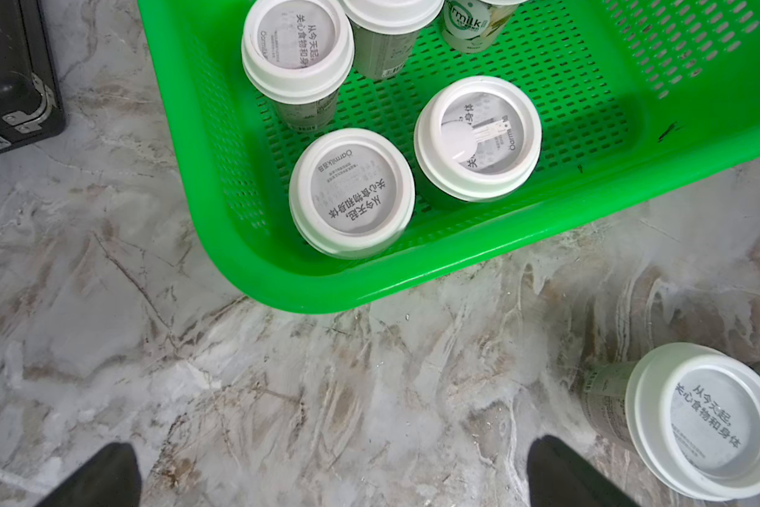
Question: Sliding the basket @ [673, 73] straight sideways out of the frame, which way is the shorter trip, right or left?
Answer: right

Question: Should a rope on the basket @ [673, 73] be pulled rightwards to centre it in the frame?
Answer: no

